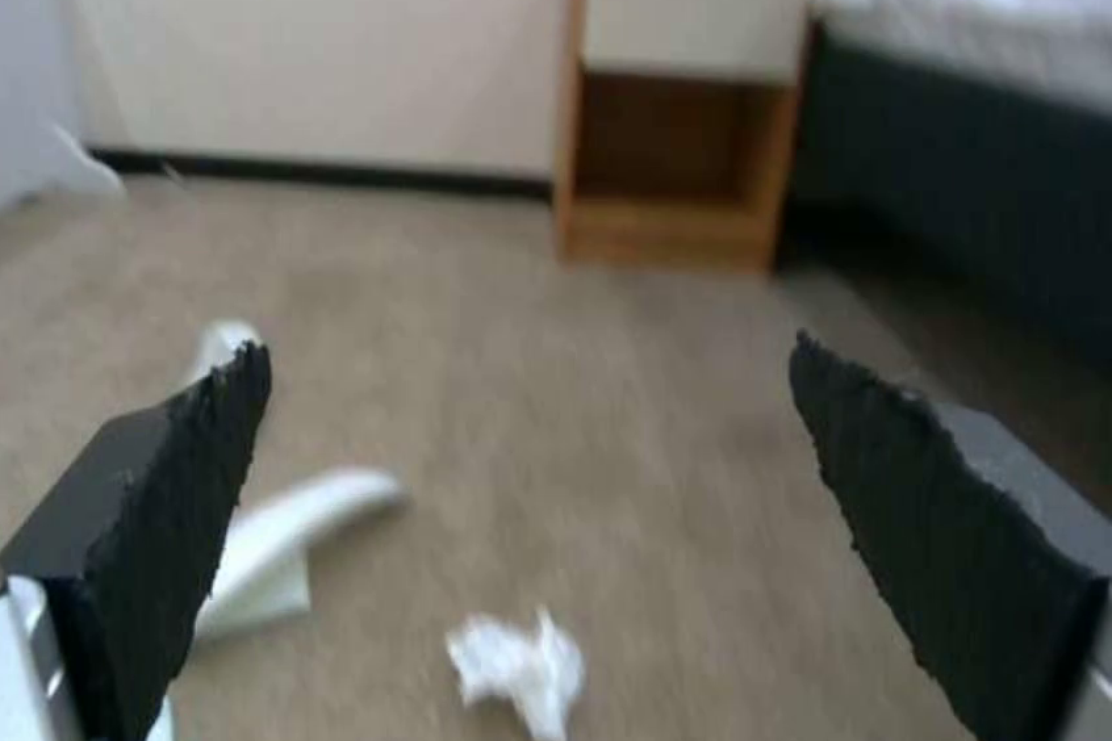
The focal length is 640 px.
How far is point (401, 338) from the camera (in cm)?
97.5
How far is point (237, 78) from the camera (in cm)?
146.0
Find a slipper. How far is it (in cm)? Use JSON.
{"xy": [289, 535], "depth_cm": 56.9}
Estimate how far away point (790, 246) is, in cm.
132.2
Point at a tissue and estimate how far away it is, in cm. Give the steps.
Location: (522, 670)
Edges: (448, 651), (581, 688)
Span in the image = sqrt((581 - 448)^2 + (688 - 651)^2) = 138 px
Actual span ≈ 10.8 cm
Depth = focal length * actual span / span in the image = 640 * 10.8 / 138 = 50.1 cm
